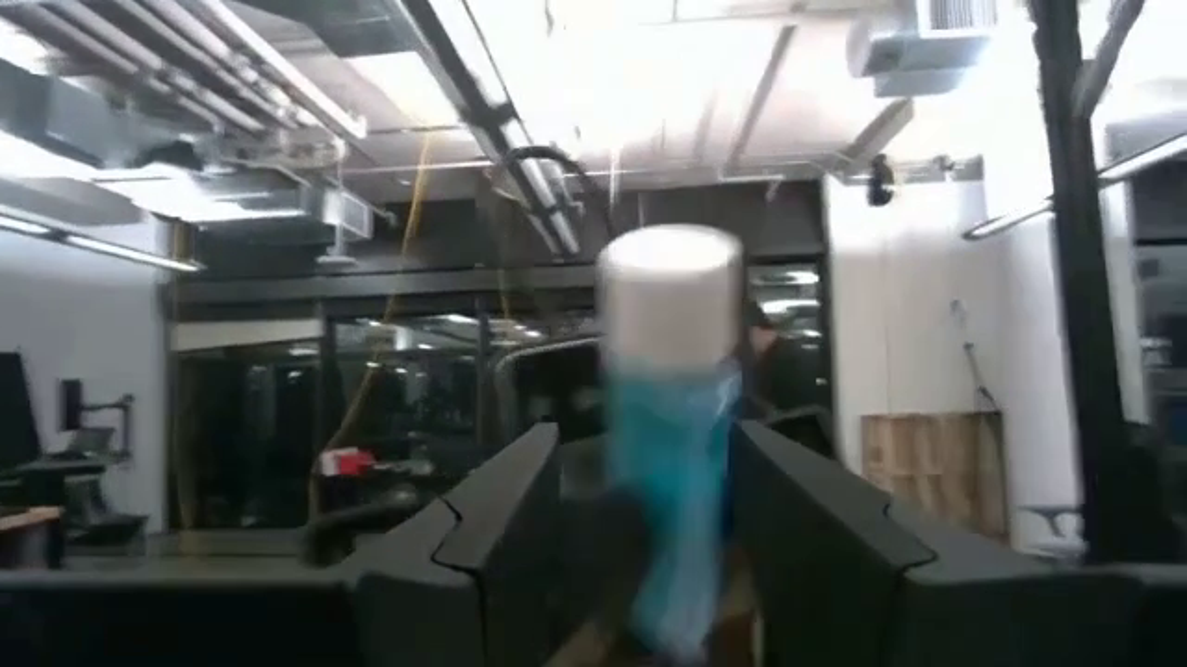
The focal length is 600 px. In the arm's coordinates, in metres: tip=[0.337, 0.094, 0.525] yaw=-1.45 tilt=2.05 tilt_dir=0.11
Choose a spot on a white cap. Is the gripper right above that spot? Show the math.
White cap: pixel (670, 265)
Spot straight below the gripper: (652, 444)
Error right in the image ≈ 0.002 m
Error up in the image ≈ -0.017 m (as if seen from straight overhead; perspective puts the point's pixel above the landing spot)
Image right, in the arm's axes = (cos(yaw), sin(yaw)) = (cos(-1.45), sin(-1.45)) = (0.121, -0.993)
Image up, in the arm's axes = (-sin(yaw), cos(yaw)) = (0.993, 0.121)
Move = error right · image right + error up · image up = 0.002 · (0.121, -0.993) + (-0.017) · (0.993, 0.121) = (-0.017, -0.004) m
New position = tip + move = (0.337, 0.094) + (-0.017, -0.004) = (0.320, 0.090) m
Distance to move = √((-0.017)² + (-0.004)²) = 0.017 m
Lined up (within 0.02 m)? 0.017 < 0.02, so yes
